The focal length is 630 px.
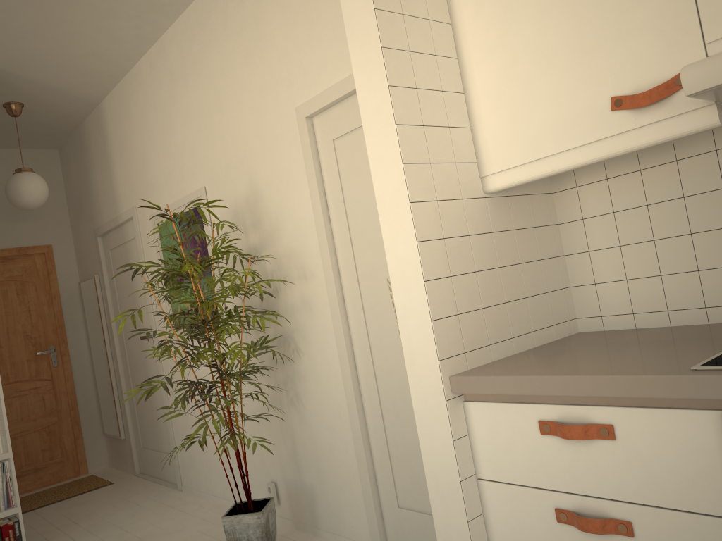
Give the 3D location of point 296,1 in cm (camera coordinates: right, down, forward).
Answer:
(-28, -116, 275)

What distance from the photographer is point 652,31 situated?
4.26 feet

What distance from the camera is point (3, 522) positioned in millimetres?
3426

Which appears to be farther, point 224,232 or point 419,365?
point 224,232

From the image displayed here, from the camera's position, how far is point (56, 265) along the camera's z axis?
18.1 feet

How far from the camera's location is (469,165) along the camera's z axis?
1.66m

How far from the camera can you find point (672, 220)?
1.63m

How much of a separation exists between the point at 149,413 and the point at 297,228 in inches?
103

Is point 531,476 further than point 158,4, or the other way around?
point 158,4

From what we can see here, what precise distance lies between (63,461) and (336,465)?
11.6ft

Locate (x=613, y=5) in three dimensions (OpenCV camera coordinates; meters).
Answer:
(0.55, -0.56, 1.35)

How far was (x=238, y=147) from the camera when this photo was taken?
3.26 m

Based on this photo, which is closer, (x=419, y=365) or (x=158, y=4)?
(x=419, y=365)

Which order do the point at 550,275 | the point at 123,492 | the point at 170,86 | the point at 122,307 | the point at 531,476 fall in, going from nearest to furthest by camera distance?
the point at 531,476, the point at 550,275, the point at 170,86, the point at 123,492, the point at 122,307

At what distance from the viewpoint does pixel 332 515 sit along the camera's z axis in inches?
118

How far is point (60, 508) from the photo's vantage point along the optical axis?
4.46m

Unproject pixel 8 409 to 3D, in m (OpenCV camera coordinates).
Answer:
(-2.91, 1.19, 5.16)

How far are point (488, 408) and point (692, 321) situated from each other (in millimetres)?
619

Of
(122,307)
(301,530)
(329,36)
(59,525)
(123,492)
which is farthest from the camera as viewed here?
(122,307)

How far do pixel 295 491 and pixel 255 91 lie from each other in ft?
6.68

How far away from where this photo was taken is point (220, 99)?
335cm

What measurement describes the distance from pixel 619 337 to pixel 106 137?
13.7 ft

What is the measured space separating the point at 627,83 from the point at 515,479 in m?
0.91
